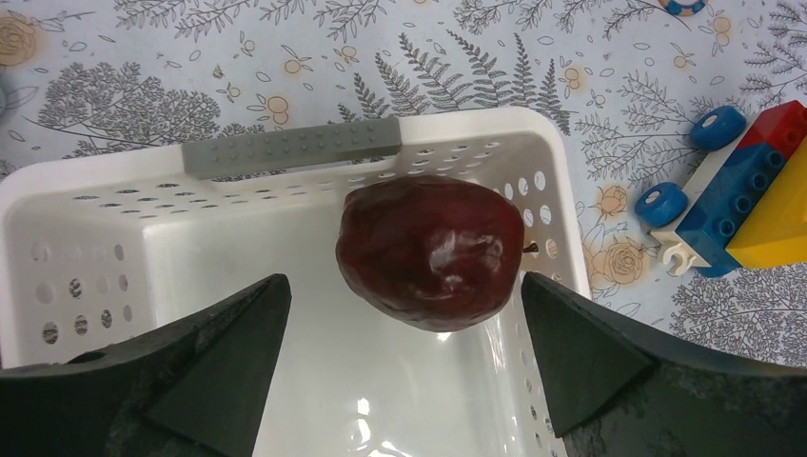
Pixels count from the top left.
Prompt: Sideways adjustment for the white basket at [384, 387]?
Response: 12 mm left

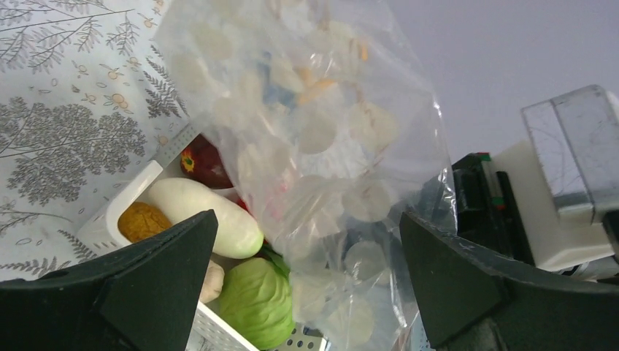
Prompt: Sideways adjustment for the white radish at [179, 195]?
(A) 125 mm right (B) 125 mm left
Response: B

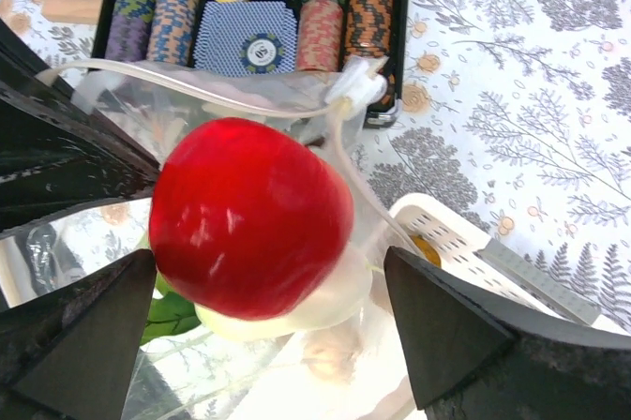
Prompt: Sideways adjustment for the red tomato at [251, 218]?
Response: 5 mm left

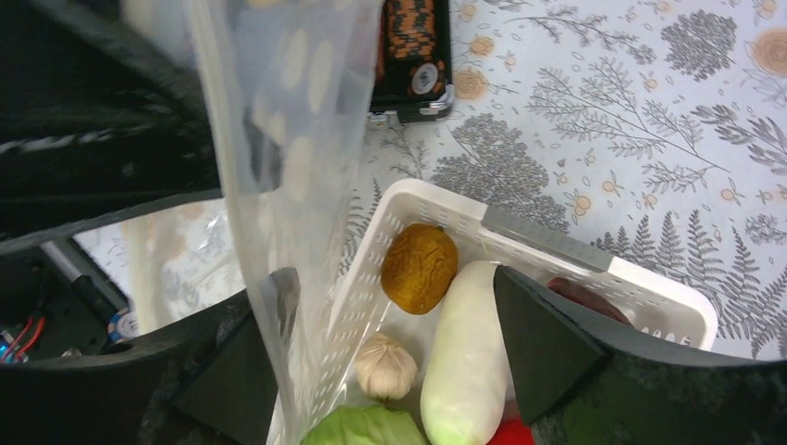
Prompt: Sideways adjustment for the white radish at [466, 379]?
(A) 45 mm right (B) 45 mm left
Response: A

